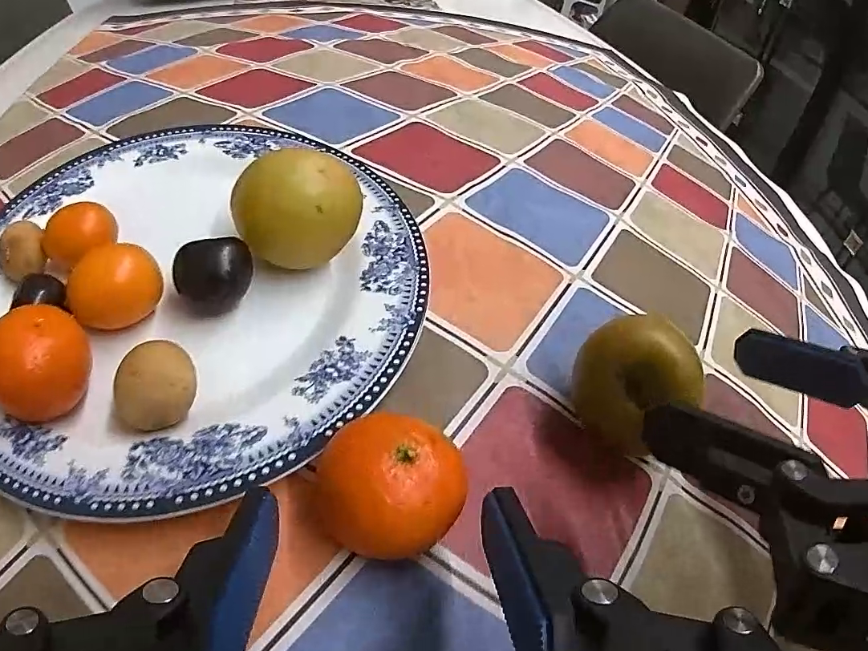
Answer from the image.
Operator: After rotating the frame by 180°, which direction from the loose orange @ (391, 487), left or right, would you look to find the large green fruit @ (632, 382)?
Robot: left
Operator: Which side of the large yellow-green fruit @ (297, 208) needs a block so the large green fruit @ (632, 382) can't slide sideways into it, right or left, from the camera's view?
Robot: right
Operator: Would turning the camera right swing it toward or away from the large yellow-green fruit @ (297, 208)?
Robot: away from
